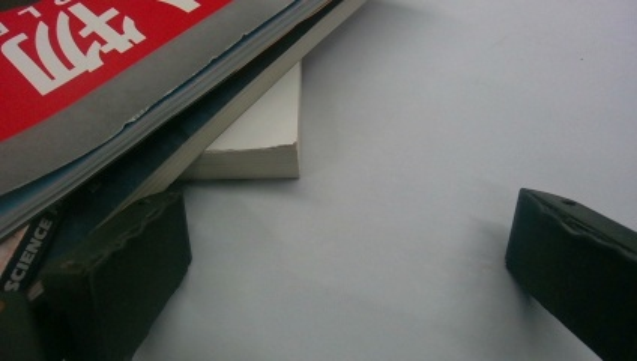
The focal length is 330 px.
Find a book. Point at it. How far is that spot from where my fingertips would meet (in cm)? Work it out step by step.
Where the fingertips would meet: at (343, 199), depth ≈ 11.2 cm
Book: at (253, 152), depth ≈ 9.3 cm
Forward = object depth - fingertip depth = 9.3 - 11.2 = -1.9 cm
Right of the fingertips ≈ -2.7 cm
Down from the fingertips ≈ -1.4 cm
Total distance = √(forward² + right² + down²) = √((-1.9)² + (-2.7)² + (-1.4)²) = 3.6 cm
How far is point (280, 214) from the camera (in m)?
0.103
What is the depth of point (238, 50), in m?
0.086
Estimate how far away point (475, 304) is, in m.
0.090
